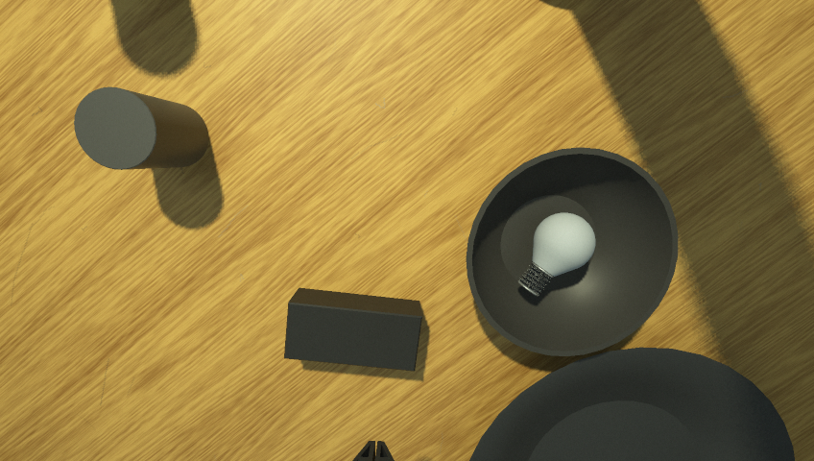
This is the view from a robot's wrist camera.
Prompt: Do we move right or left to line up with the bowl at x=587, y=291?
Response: Right

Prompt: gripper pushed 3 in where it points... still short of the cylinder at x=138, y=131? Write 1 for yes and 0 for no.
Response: 0

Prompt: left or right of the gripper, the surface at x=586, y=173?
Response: Right

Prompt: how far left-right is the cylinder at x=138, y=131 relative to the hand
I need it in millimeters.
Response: Left 103 mm

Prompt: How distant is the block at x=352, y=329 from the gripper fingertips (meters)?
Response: 0.074 m

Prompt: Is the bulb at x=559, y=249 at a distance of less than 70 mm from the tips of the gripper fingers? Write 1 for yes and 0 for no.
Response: 0

